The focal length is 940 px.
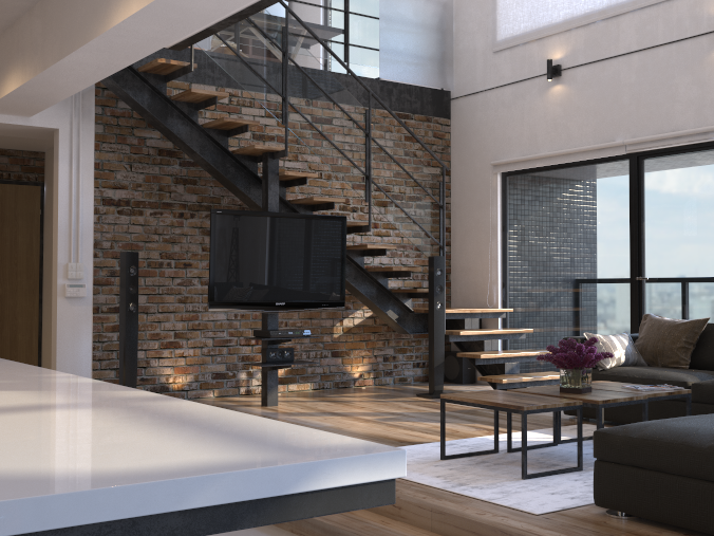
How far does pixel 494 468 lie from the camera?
4.74 metres

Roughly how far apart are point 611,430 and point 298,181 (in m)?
4.38

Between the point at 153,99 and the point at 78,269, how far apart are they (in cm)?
143

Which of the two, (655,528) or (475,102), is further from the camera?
(475,102)

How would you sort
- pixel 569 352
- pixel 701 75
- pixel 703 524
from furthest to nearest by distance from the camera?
1. pixel 701 75
2. pixel 569 352
3. pixel 703 524

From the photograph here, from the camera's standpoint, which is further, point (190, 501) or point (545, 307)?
point (545, 307)

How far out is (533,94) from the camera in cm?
857

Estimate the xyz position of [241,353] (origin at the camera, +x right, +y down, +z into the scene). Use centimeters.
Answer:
(-100, 74, 816)

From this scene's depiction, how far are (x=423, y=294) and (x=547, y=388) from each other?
10.4 ft

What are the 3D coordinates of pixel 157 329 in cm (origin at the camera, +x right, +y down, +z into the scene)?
(-163, 50, 773)

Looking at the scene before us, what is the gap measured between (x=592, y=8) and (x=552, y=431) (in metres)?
3.93

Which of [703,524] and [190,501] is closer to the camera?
[190,501]

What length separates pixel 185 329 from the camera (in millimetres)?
7863

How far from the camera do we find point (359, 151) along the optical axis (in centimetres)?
772

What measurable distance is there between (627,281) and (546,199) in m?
1.20

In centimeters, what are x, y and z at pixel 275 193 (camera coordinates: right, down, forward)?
(-65, -59, 745)

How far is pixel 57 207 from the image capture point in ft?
24.0

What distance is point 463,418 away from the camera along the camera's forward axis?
6.67 metres

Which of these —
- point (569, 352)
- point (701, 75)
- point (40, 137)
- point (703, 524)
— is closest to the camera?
point (703, 524)

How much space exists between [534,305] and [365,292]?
1.59 m

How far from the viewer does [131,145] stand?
7.63m

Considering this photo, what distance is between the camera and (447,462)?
492cm

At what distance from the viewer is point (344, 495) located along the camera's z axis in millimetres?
1161
